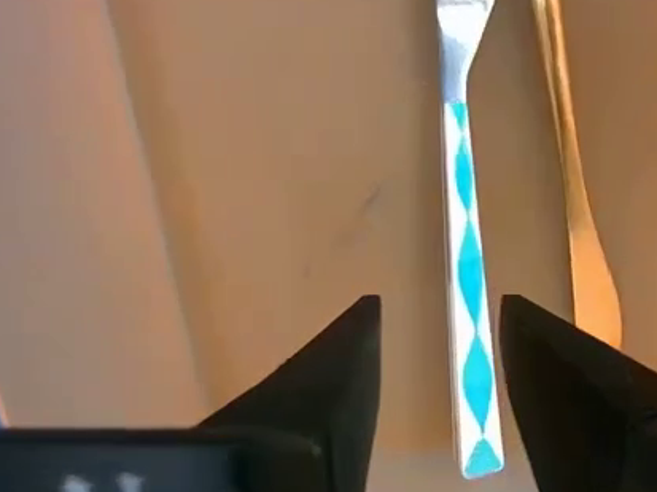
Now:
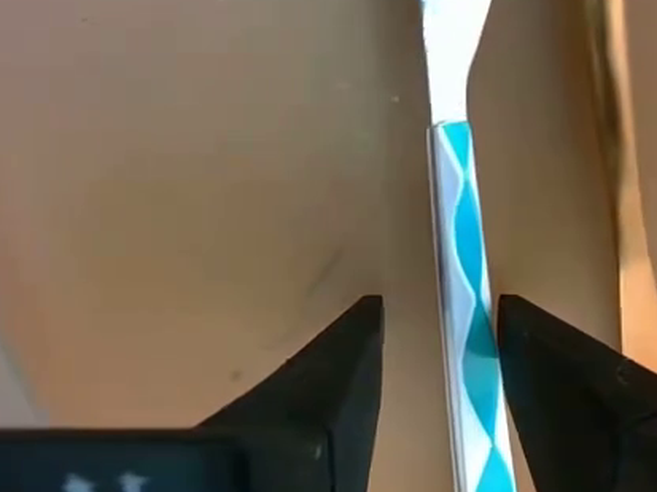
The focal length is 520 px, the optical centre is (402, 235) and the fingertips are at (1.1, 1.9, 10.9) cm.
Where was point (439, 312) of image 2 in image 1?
[442, 233]
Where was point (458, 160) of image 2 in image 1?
[458, 126]
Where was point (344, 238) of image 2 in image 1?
[383, 176]
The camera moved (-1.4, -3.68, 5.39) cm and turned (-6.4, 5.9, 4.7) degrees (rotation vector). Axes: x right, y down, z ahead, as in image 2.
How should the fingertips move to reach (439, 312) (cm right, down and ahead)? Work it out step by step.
Same point in image 1: (442, 233)
Lens distortion: small
With the camera's turn undone = (442, 233) rotated by (6.4, -5.9, -4.7) degrees = (386, 174)
Disparity in y = 174 - 312 = -138 px
Pixels from centre = 174 - 235 = -61 px
Depth = (focal length * move down - pixels from centre * move ahead) / disparity = (520 * (-3.68) - (-61) * 5.39) / (-138) = (-1913.6 - (-328.79)) / (-138) = -1584.81 / (-138) = 11.5 cm
Right of the camera = (x - centre x) * depth / focal length = (439 - 402) * 11.5 / 520 = 0.8 cm
Down from the camera = (y - centre y) * depth / focal length = (312 - 235) * 11.5 / 520 = 1.7 cm
Offset = (right, down, depth) - fingertips = (0.8, 1.7, 11.5) - (1.1, 1.9, 10.9) = (-0.3, -0.2, 0.6) cm
Is that point where the fingertips would close? maybe
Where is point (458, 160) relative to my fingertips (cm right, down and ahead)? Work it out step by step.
Same point in image 1: (458, 126)
Lens distortion: small
With the camera's turn undone = (458, 126) rotated by (6.4, -5.9, -4.7) degrees = (393, 62)
Disparity in y = 62 - 160 = -98 px
Pixels from centre = 62 - 235 = -173 px
Depth = (focal length * move down - pixels from centre * move ahead) / disparity = (520 * (-3.68) - (-173) * 5.39) / (-98) = (-1913.6 - (-932.47)) / (-98) = -981.13 / (-98) = 10.0 cm
Right of the camera = (x - centre x) * depth / focal length = (458 - 402) * 10.0 / 520 = 1.1 cm
Down from the camera = (y - centre y) * depth / focal length = (160 - 235) * 10.0 / 520 = -1.4 cm
Offset = (right, down, depth) - fingertips = (1.1, -1.4, 10.0) - (1.1, 1.9, 10.9) = (0.0, -3.3, -0.9) cm
Is that point where the fingertips would close? no
